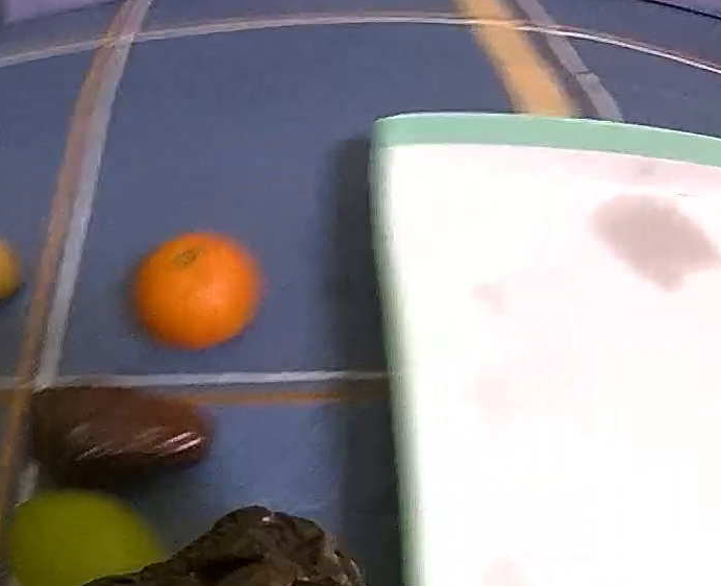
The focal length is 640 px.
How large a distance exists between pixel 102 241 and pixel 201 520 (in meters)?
0.122

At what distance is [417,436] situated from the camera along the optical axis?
18.6 centimetres

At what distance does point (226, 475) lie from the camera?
17.9 cm

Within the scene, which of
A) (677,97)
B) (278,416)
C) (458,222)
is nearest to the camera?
(278,416)

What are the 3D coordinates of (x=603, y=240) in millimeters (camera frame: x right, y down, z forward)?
(96, -25, 240)

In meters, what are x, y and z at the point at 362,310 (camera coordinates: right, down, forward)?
(0.001, 0.006, 0.217)

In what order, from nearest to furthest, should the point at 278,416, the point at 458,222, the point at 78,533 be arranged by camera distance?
the point at 78,533, the point at 278,416, the point at 458,222

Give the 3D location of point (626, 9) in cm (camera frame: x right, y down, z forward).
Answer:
(18.9, -19.8, 38.1)

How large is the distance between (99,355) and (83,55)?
0.690ft

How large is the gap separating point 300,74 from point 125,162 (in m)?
0.096

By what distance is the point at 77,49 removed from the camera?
1.086 feet

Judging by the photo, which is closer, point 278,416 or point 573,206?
point 278,416

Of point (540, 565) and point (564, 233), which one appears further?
point (564, 233)

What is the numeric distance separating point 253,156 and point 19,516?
0.172 m

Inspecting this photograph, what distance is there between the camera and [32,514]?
0.143 metres

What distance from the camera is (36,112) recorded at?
292mm

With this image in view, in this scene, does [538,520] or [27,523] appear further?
[538,520]

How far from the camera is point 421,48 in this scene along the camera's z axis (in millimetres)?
318

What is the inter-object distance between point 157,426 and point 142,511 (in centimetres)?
2.8

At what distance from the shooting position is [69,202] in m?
0.249

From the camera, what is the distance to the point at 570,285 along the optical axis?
22.6 cm

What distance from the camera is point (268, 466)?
182 mm
